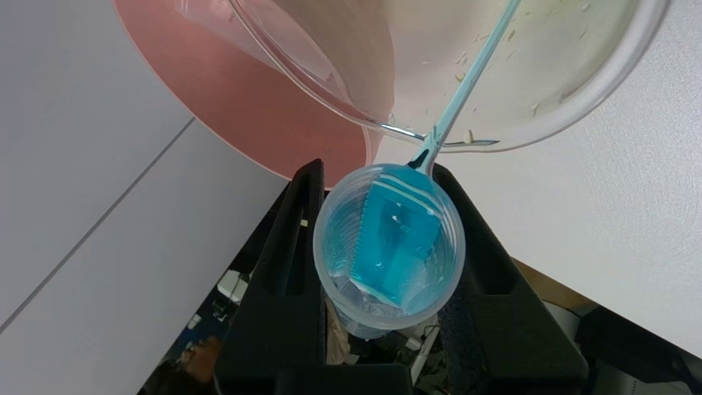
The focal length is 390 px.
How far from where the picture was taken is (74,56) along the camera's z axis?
0.246 m

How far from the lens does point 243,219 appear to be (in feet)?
2.058

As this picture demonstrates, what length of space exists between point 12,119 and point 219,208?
1.011 ft

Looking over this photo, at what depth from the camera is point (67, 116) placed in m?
0.262

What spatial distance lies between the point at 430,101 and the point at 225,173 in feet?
1.086

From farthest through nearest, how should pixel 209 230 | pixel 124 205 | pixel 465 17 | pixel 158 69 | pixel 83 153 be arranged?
pixel 209 230
pixel 124 205
pixel 83 153
pixel 158 69
pixel 465 17

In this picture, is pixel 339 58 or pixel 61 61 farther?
pixel 61 61

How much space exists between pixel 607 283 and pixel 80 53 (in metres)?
0.413

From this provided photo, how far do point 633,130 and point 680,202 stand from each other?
2.16 inches

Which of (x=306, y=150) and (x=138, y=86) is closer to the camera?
(x=306, y=150)

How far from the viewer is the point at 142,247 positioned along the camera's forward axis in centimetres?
41.3

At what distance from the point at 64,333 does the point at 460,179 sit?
0.385 metres

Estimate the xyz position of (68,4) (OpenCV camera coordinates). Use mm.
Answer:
(-170, -116, 228)

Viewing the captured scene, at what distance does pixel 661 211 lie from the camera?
0.220m

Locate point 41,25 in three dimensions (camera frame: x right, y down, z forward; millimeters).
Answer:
(-180, -100, 219)

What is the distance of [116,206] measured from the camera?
34.9 centimetres

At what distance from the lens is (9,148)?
0.239 meters

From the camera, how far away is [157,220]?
0.416 m

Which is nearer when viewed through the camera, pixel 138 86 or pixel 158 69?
pixel 158 69

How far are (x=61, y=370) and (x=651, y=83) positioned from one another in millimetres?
514

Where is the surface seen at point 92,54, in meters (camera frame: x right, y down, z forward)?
(-0.175, -0.097, 0.257)

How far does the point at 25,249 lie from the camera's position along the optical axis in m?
0.285

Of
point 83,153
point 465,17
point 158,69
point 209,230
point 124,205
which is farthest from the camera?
point 209,230
